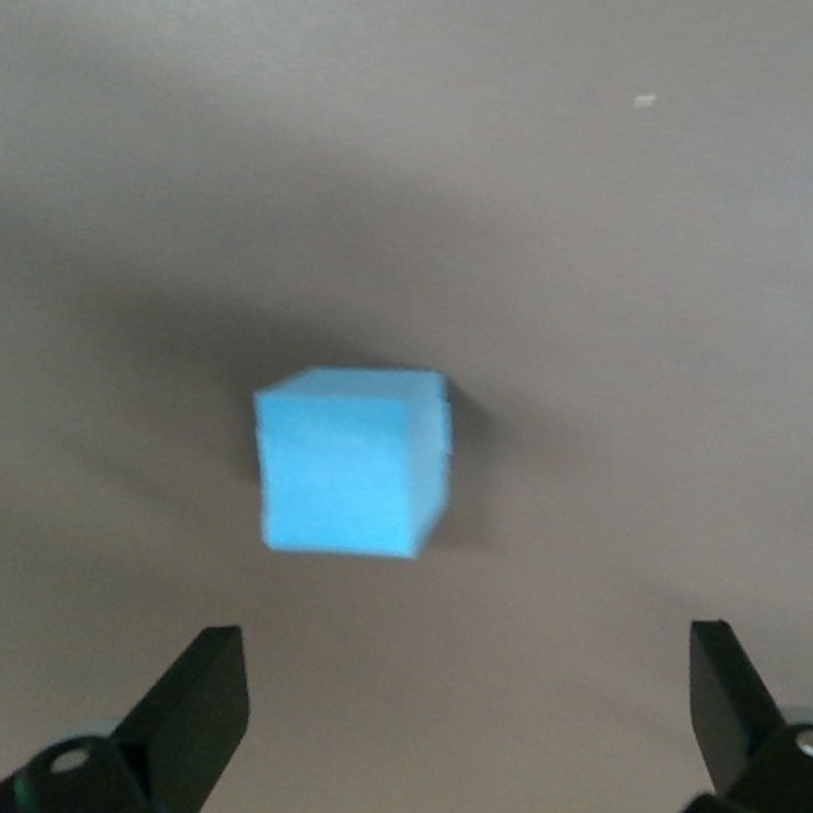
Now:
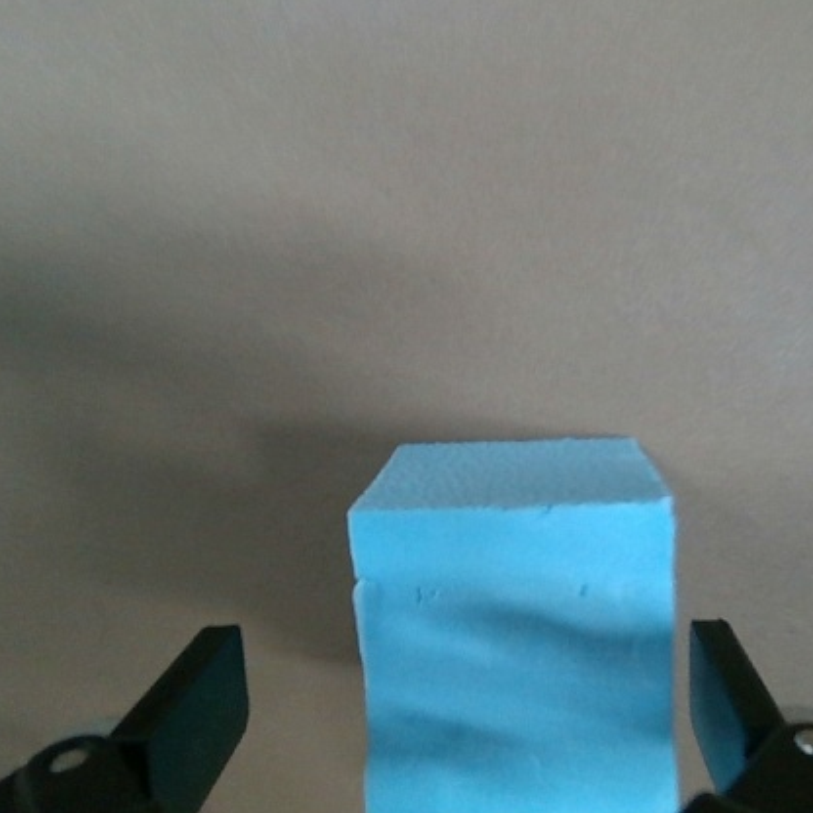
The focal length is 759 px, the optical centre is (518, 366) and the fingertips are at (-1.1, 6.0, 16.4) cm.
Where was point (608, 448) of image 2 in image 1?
[419, 376]
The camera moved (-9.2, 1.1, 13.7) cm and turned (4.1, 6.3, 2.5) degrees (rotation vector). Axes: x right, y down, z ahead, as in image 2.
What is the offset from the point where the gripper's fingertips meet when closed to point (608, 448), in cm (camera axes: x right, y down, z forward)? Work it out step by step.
Match in image 1: (419, 376)
Lens distortion: small
With the camera's turn undone = (419, 376) rotated by (-4.1, -6.3, -2.5) degrees = (334, 438)
Shift in x = 334 - 608 = -274 px
Pixels from centre = 334 - 518 = -184 px
Depth = (focal length * move right - pixels from centre * move ahead) / shift = (759 * (-9.2) - (-184) * 13.7) / (-274) = (-6982.8 - (-2520.8)) / (-274) = -4462 / (-274) = 16.3 cm
Right of the camera = (x - centre x) * depth / focal length = (608 - 518) * 16.3 / 759 = 1.9 cm
Down from the camera = (y - centre y) * depth / focal length = (448 - 366) * 16.3 / 759 = 1.8 cm
From the fingertips = (right, down, depth) - fingertips = (1.9, 1.8, 16.3) - (-1.1, 6.0, 16.4) = (3.0, -4.2, -0.1) cm
Between the fingers? no
